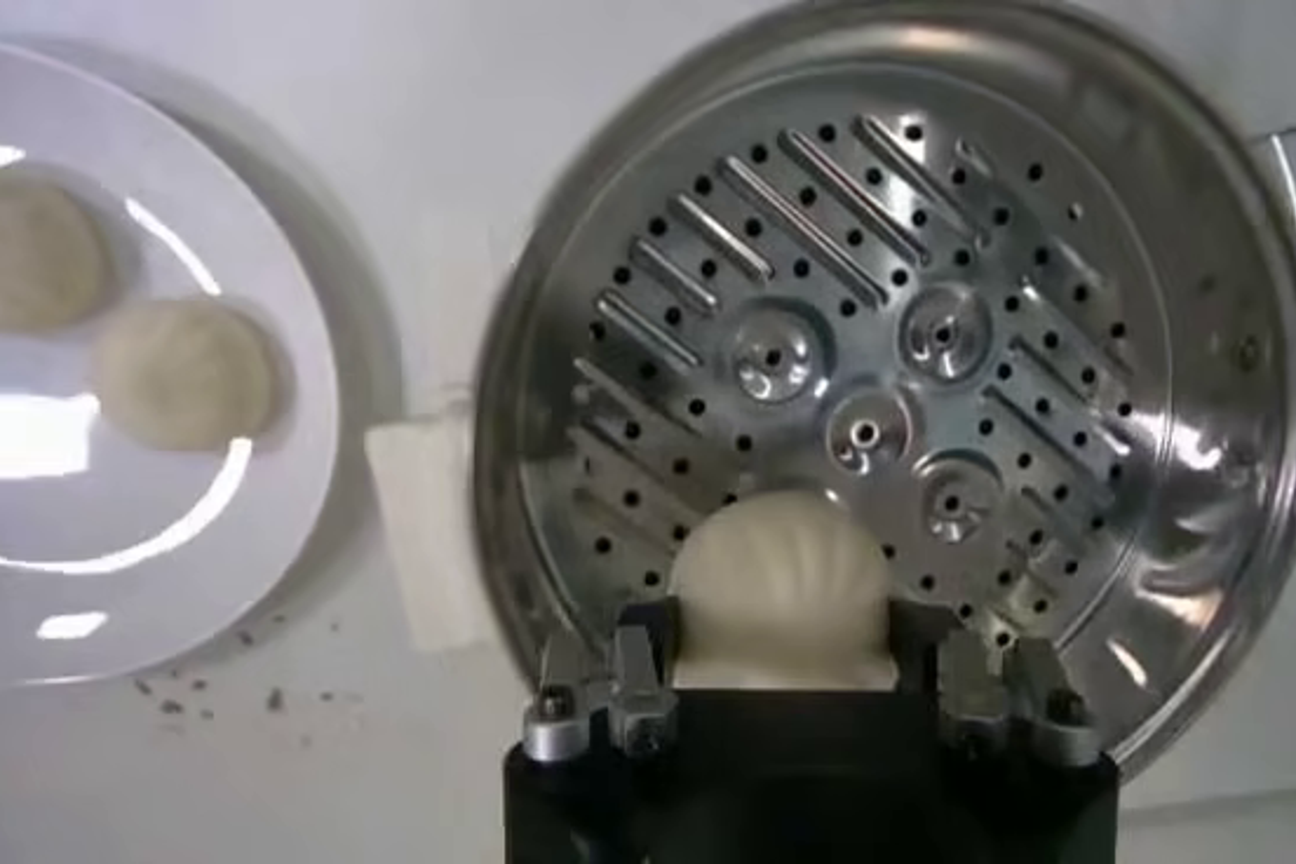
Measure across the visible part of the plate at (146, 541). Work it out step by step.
Actual size ≈ 28.5 cm
Edge pixels: (163, 116), (163, 660)
Size in the image = 660 − 116 = 544 px
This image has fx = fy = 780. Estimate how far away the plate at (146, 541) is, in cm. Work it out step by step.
Distance from the camera = focal length × actual size ÷ size in the image = 780 × 28.5 ÷ 544 = 40.9 cm
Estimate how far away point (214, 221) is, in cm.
39.0
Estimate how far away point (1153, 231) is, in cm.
30.8
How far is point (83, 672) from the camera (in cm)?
42.1
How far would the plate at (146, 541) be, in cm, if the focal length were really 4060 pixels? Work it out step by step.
Distance from the camera = focal length × actual size ÷ size in the image = 4060 × 28.5 ÷ 544 = 212.7 cm
